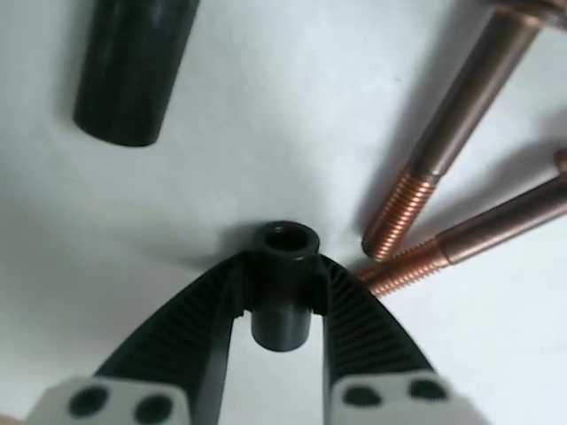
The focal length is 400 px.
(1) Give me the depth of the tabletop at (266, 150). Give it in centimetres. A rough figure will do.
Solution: I'd estimate 10 cm.
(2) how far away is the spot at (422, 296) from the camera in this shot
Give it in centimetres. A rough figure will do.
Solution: 13 cm or so.
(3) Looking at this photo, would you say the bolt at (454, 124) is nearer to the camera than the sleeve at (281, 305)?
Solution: yes
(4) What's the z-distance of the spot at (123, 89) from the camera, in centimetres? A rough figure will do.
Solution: The spot at (123, 89) sits about 8 cm away.
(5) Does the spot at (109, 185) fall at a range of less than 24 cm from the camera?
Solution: yes
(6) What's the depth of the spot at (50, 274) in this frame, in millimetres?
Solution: 117 mm.
